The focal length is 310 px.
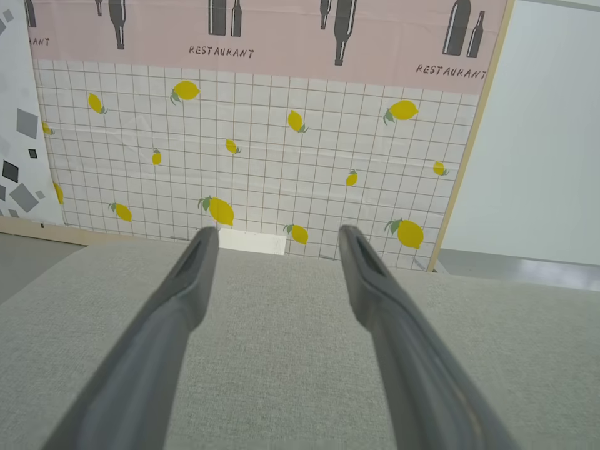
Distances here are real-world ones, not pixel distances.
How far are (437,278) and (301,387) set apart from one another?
29.0 centimetres

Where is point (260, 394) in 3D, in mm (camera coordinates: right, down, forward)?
(-32, 136, 246)

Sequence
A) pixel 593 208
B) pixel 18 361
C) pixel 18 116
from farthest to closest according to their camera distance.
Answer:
1. pixel 593 208
2. pixel 18 116
3. pixel 18 361

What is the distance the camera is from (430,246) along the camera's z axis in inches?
39.12

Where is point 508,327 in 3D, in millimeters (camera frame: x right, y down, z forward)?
(233, 115, 365)

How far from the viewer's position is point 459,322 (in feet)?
1.18

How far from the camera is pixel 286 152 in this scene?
87.4cm

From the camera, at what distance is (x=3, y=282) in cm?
82.1

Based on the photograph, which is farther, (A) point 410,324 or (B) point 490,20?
(B) point 490,20

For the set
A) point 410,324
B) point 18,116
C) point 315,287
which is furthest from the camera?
point 18,116

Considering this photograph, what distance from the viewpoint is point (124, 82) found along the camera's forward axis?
2.594ft

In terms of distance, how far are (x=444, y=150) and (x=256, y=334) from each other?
782mm

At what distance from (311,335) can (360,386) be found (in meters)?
0.07

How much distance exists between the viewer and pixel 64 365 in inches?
9.58

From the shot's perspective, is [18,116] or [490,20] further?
[18,116]

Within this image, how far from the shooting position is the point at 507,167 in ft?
3.46

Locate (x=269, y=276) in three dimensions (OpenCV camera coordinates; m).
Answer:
(-0.042, 0.067, 0.401)

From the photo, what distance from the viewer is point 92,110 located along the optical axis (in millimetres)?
825

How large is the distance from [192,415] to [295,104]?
764 mm

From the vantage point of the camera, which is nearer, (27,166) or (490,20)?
(490,20)

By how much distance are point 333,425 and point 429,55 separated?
842 mm

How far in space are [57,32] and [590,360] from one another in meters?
1.24

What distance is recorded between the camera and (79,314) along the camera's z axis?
0.30 m
